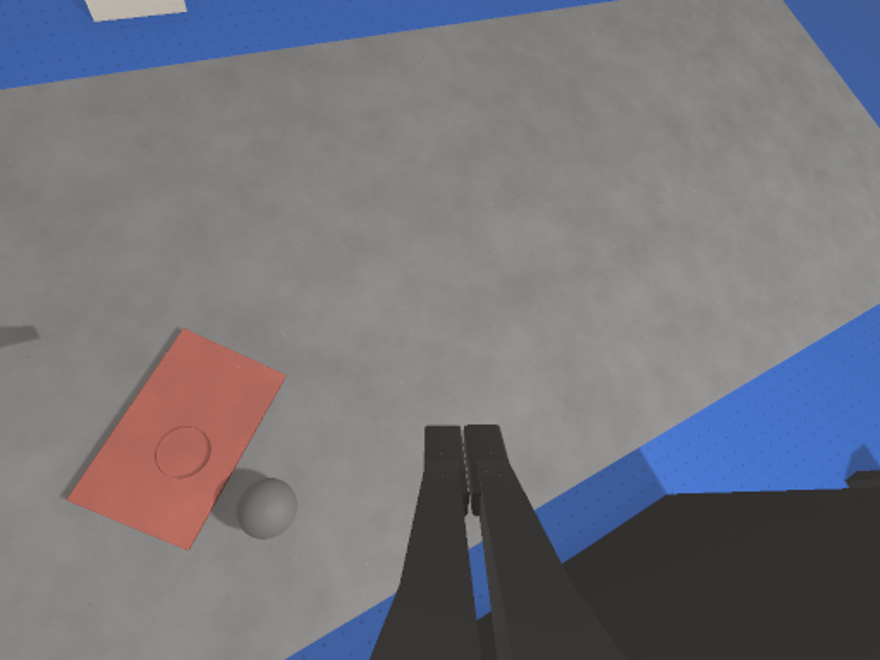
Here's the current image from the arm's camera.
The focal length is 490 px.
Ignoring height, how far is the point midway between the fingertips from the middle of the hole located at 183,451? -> 131 millimetres.
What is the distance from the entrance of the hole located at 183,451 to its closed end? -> 4 millimetres.
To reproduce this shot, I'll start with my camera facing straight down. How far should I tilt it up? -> 24°.
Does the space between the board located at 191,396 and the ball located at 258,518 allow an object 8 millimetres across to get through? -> Yes.
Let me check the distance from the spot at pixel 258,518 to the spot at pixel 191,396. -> 106 millimetres.
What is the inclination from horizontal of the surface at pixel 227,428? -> 0°.
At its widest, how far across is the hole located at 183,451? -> 36 millimetres.
